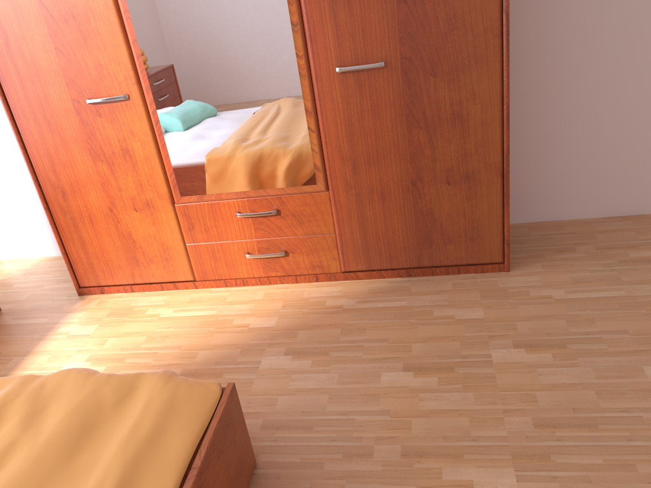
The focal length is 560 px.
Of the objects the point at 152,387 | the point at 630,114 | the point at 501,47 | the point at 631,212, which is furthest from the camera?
the point at 631,212

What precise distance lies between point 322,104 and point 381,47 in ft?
0.99

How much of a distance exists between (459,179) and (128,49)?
4.51ft

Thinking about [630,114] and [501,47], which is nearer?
[501,47]

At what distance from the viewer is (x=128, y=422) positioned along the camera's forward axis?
1.38 m

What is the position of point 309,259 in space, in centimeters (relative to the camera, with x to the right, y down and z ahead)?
(-7, 7, 248)

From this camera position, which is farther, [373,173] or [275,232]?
[275,232]

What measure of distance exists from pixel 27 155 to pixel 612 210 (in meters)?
2.66

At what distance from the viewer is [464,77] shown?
2036 mm

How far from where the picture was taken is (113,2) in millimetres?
2085

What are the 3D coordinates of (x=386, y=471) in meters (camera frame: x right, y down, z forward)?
(0.17, 0.62, 1.54)

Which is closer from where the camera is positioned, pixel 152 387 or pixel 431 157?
pixel 152 387

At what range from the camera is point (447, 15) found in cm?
195

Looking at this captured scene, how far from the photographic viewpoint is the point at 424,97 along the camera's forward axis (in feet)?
6.85

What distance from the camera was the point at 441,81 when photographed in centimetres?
205

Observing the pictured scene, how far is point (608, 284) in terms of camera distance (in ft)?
7.15

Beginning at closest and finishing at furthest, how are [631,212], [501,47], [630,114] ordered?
[501,47], [630,114], [631,212]

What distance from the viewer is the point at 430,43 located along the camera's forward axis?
1999 mm

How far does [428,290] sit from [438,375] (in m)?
0.53

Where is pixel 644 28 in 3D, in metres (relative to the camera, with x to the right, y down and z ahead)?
(1.30, -0.88, 2.29)

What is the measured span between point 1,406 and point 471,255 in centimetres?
174

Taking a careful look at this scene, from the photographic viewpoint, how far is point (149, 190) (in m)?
2.42

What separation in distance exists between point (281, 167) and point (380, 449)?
1.17 metres
